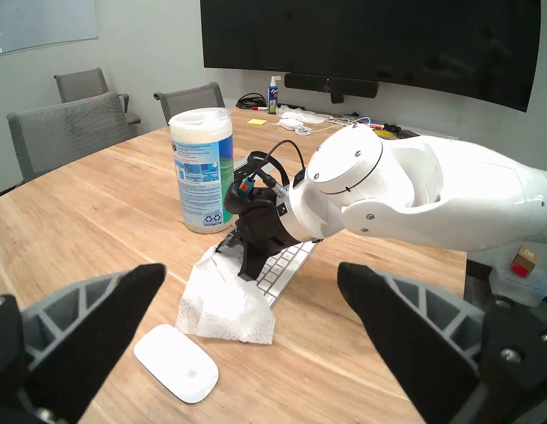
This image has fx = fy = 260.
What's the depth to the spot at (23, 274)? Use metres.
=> about 0.369 m
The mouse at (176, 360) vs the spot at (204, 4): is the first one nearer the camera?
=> yes
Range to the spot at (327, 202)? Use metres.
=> about 0.286 m
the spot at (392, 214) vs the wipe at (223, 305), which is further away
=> the wipe at (223, 305)
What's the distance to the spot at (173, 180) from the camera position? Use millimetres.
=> about 676 mm
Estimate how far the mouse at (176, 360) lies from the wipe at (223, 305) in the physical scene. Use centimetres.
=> about 9.3 cm
